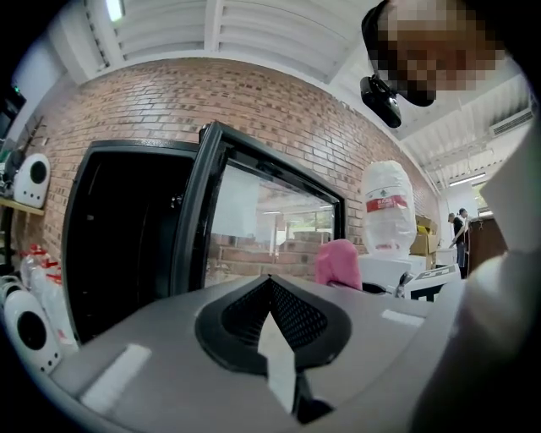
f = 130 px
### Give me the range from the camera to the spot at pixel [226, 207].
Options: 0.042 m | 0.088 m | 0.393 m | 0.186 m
0.186 m

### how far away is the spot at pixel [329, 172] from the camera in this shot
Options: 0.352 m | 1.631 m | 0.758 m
0.758 m

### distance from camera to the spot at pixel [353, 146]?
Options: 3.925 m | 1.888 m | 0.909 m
0.909 m

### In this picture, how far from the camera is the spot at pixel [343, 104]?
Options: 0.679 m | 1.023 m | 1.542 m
1.023 m

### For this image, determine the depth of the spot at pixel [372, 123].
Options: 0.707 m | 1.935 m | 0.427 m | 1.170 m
1.170 m

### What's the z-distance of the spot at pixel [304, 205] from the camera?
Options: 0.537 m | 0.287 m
0.287 m

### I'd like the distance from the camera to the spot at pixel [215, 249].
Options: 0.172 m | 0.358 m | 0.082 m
0.172 m

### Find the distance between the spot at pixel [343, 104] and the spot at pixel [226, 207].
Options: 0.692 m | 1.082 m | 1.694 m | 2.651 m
1.694 m

